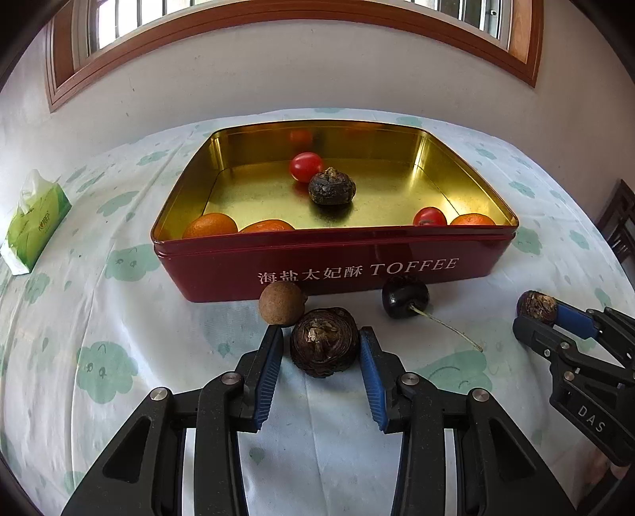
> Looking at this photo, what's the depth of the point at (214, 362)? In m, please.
0.117 m.
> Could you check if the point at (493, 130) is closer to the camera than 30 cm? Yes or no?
No.
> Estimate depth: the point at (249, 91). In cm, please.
44.8 cm.
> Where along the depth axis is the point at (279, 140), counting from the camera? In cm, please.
23.4 cm.
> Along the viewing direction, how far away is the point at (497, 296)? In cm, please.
14.8 cm.
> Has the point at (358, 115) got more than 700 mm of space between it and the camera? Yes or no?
No.
